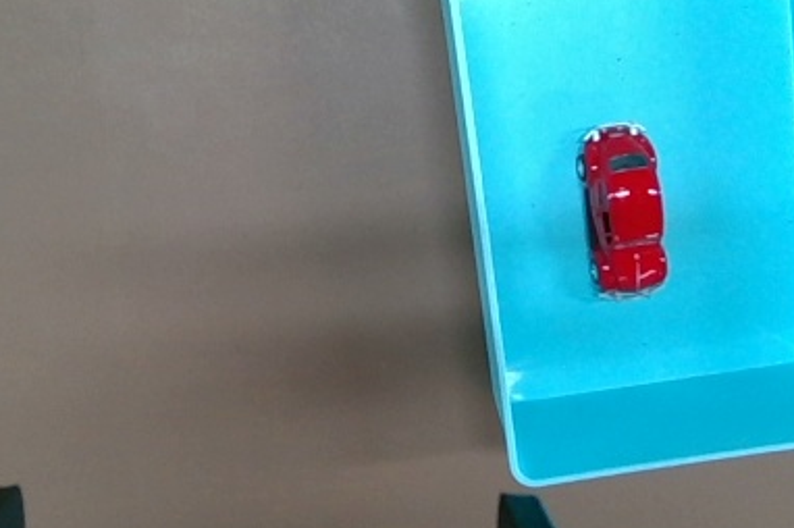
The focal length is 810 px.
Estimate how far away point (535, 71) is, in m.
0.527
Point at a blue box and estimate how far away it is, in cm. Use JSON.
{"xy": [724, 11], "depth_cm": 51.8}
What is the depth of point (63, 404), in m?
0.571
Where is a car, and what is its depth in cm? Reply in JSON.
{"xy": [618, 156], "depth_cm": 50.3}
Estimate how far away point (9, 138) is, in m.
0.544
